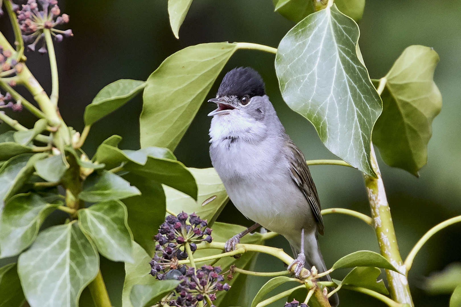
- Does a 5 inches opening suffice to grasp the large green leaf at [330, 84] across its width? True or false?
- true
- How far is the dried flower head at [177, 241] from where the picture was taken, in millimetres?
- 361 millimetres
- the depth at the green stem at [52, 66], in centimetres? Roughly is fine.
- 34 centimetres
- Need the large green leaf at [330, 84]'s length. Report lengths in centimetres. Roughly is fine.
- 9 centimetres
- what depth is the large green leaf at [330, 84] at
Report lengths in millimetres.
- 380 millimetres
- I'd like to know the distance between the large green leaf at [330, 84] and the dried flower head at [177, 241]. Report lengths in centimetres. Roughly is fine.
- 12 centimetres
